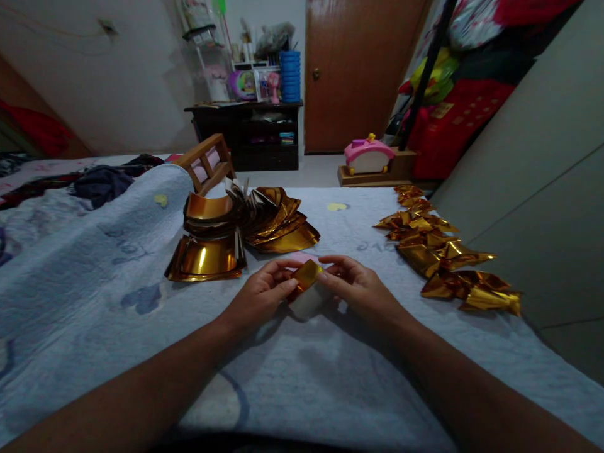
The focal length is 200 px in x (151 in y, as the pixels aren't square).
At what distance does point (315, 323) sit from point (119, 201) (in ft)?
1.724

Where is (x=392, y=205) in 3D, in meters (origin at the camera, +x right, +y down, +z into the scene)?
(0.239, -0.077, 0.547)

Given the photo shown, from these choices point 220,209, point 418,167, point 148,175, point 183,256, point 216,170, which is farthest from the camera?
point 418,167

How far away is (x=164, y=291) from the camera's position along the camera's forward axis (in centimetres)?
32.4

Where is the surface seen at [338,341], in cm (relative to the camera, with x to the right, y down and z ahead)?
(4.8, 20.8, 27.4)

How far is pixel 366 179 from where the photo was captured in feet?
3.784

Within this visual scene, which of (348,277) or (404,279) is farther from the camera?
(404,279)

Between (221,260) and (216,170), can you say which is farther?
(216,170)

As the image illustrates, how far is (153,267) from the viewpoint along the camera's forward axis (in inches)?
14.37

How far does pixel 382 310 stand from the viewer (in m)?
0.228

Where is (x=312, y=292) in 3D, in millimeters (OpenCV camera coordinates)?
(13, 122, 279)

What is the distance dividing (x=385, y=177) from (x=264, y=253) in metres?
1.031

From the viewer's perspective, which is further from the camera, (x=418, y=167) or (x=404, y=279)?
(x=418, y=167)

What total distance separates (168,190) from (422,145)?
1151mm

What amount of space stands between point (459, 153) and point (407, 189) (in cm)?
62.4

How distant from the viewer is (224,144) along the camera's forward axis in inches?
38.82

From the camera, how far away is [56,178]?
778mm

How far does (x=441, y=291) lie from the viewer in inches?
12.54

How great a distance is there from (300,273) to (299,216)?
0.201 m

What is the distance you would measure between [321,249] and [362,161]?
85.1 cm

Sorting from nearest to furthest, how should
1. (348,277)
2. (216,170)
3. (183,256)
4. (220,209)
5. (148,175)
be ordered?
(348,277) < (183,256) < (220,209) < (148,175) < (216,170)

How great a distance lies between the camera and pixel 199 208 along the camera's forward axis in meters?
0.404

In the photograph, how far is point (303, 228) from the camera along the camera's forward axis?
44.0cm
